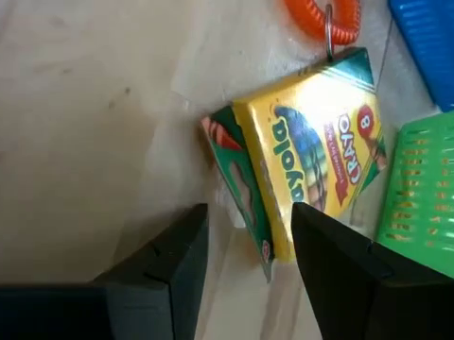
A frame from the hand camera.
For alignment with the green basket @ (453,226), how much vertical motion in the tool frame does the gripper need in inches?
1.2 inches down.
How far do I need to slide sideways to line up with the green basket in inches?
4.4 inches right.
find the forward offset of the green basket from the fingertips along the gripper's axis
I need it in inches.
1.9 inches.
